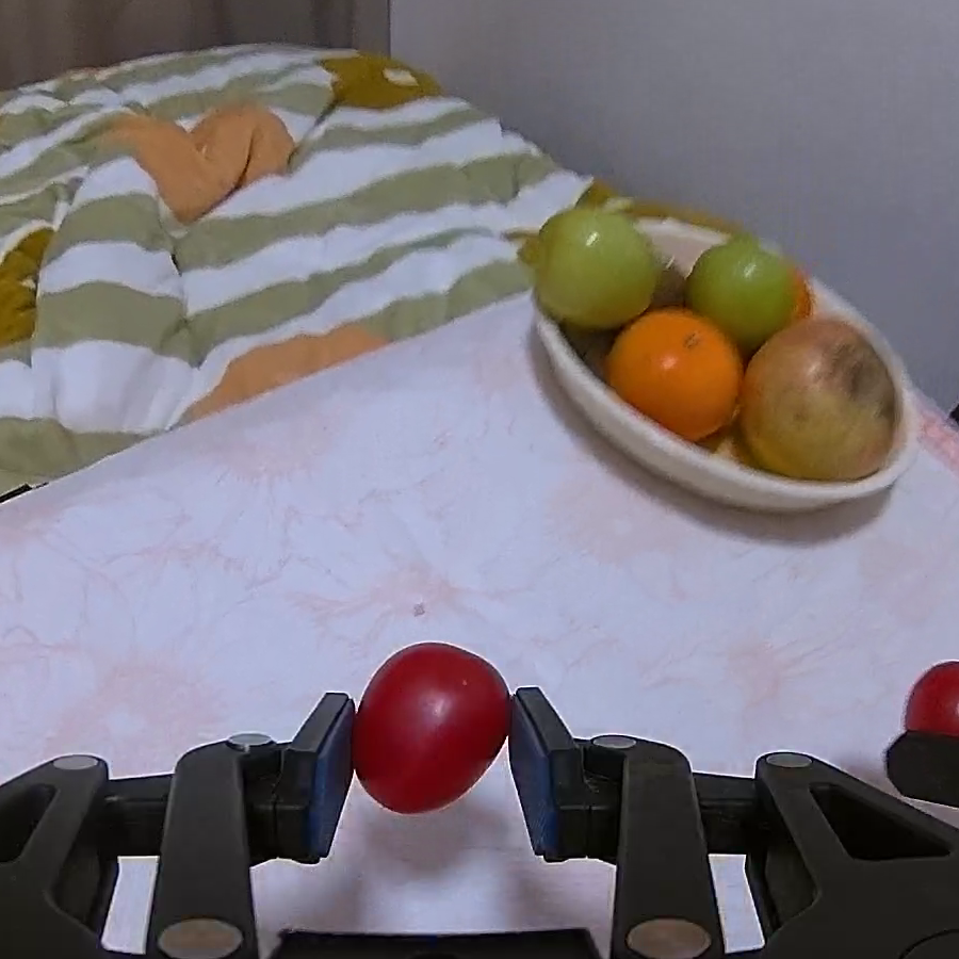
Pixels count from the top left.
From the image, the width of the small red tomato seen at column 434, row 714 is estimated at 0.027 metres.
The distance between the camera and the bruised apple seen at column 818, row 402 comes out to 0.283 metres.
